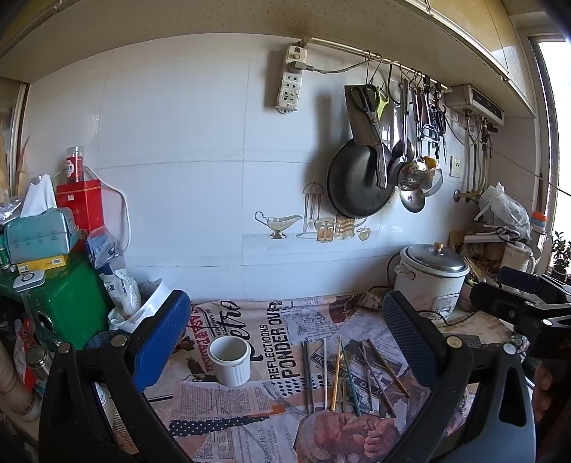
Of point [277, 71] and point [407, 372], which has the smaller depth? Point [407, 372].
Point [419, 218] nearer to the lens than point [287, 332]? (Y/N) N.
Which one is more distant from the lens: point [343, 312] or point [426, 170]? Point [343, 312].
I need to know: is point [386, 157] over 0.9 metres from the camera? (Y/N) N.
